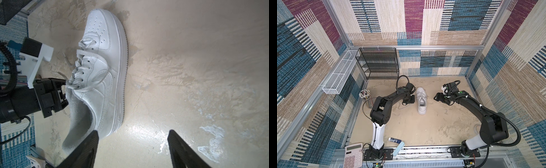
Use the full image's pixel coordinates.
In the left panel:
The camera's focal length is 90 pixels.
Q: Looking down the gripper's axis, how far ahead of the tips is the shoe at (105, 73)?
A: 114 mm.
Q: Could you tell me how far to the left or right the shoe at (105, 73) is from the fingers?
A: 53 mm to the left.
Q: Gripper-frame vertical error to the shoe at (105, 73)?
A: 20 mm up.
